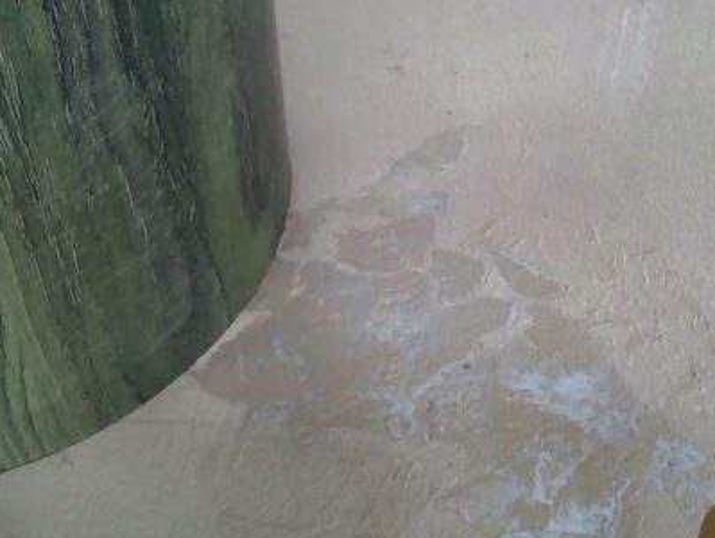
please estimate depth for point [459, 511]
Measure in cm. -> 15.4
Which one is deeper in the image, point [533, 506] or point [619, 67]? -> point [619, 67]
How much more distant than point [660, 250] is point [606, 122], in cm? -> 3.5
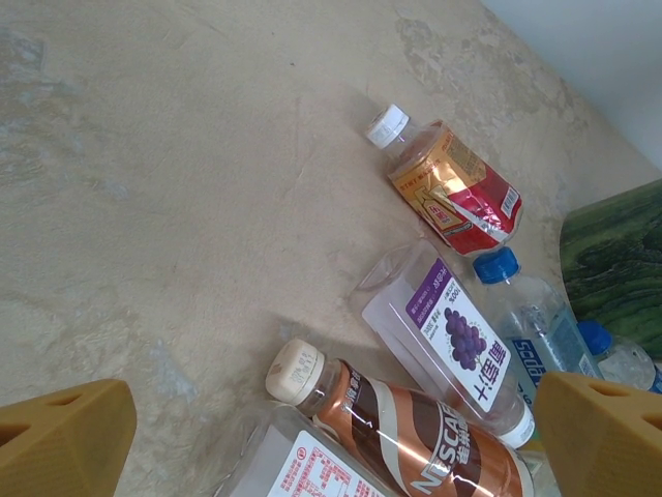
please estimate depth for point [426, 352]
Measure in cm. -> 24.4
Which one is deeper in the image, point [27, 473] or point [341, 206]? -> point [341, 206]
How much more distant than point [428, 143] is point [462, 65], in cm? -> 15.4
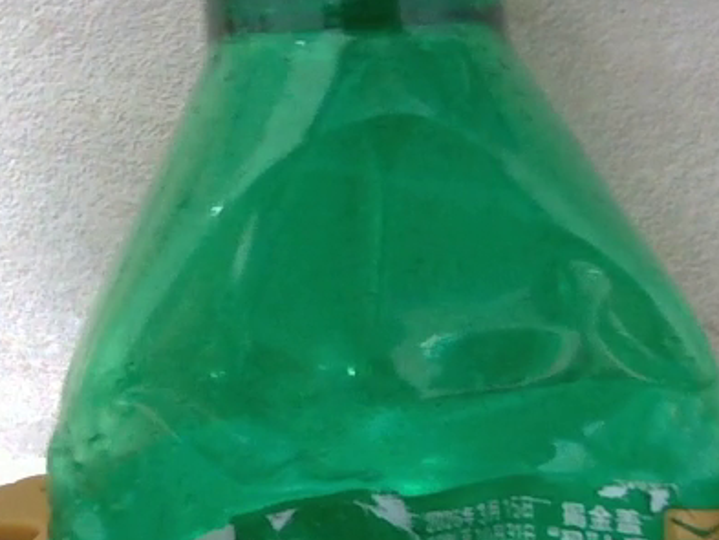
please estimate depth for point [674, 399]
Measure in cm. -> 6.1
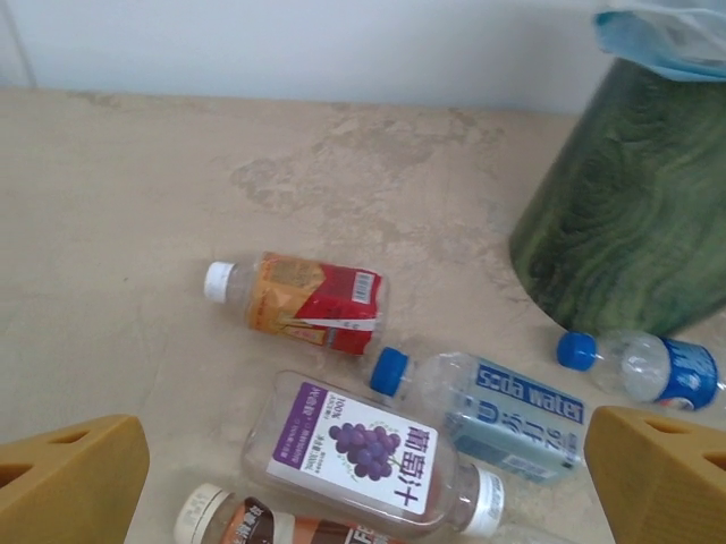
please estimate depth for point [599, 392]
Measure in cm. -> 37.8
